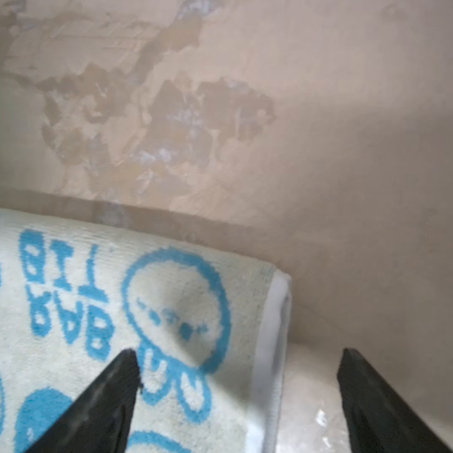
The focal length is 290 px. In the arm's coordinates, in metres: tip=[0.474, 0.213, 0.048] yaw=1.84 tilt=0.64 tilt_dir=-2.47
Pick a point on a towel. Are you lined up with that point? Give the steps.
Towel: at (3, 301)
Going straight down, the gripper lands at: (240, 362)
Error right in the image: about -0.130 m
Error up in the image: about 0.012 m
Image right, in the arm's axes = (cos(yaw), sin(yaw)) = (cos(1.84), sin(1.84)) = (-0.266, 0.964)
Image up, in the arm's axes = (-sin(yaw), cos(yaw)) = (-0.964, -0.266)
Move = error right * image right + error up * image up = -0.130 * (-0.266, 0.964) + 0.012 * (-0.964, -0.266) = (0.023, -0.129) m
New position = tip + move = (0.474, 0.213) + (0.023, -0.129) = (0.497, 0.084) m
Length of the move = sqrt(0.023^2 + (-0.129)^2) = 0.131 m
Lined up (within 0.02 m)? 0.131 >= 0.02, so no
